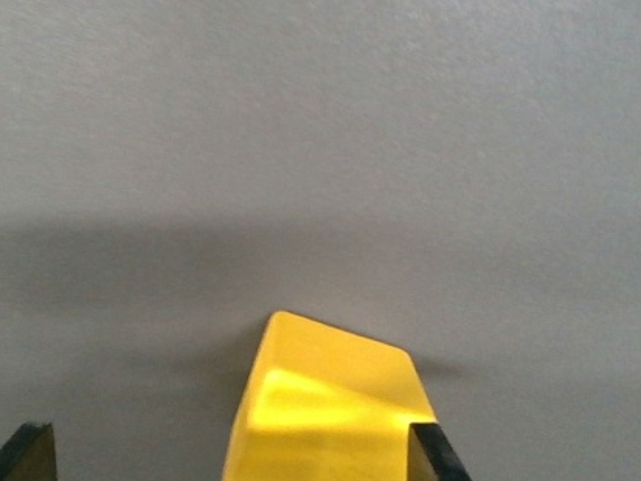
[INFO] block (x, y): (x=323, y=455)
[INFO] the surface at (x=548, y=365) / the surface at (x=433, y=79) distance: 4.2 in
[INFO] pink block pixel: No pink block in view
